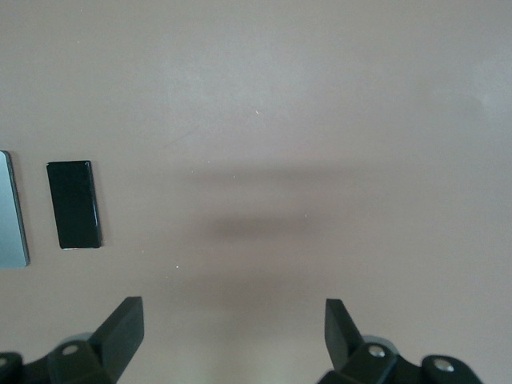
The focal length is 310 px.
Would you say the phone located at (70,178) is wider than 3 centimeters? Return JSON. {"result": true}
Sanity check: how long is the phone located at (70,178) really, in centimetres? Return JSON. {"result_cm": 15.6}
